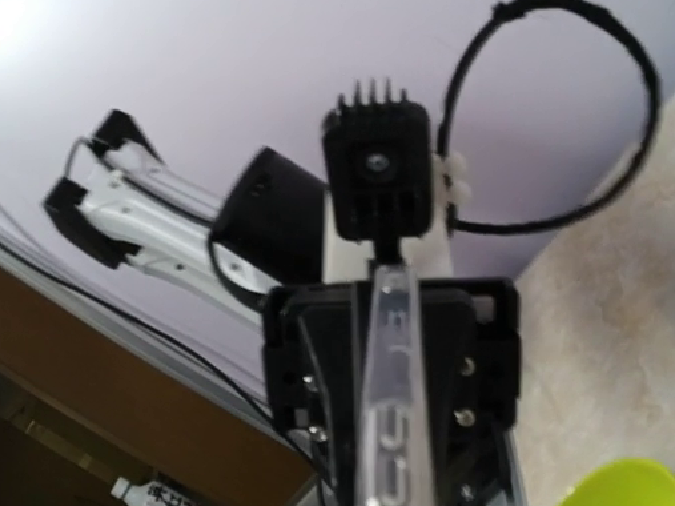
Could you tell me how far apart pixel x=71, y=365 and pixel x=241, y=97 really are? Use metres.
1.185 metres
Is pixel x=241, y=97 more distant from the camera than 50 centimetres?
Yes
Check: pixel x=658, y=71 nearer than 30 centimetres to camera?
No
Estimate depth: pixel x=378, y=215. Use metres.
0.242 metres
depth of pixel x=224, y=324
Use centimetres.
81.9 centimetres
